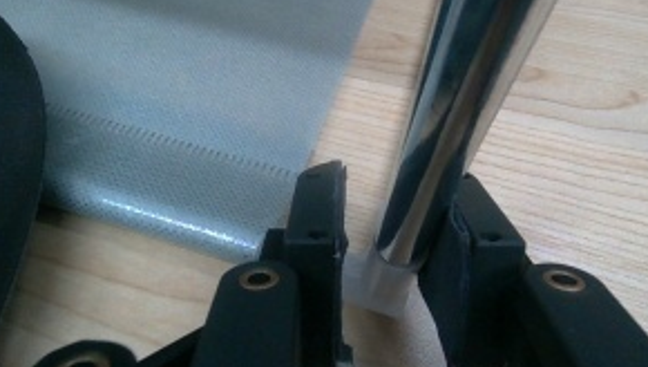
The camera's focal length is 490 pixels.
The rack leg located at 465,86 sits 6 cm from the camera.
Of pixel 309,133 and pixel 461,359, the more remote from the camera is pixel 309,133.
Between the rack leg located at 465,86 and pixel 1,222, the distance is 9 cm.
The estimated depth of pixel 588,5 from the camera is 20 cm.
